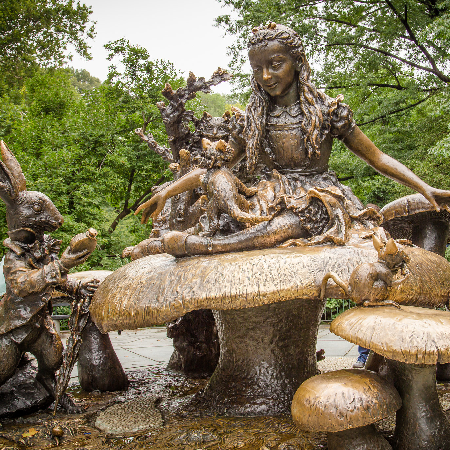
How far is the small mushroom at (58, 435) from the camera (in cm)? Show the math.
Edge pixels: (51, 428), (59, 444)
Actual size: about 10.9 cm
Size in pixels = sqrt((59 - 51)^2 + (444 - 428)^2) = 18 px
Focal length: about 460 px
Distance = focal length * actual size / size in pixels = 460 * 10.9 / 18 = 278.6 cm
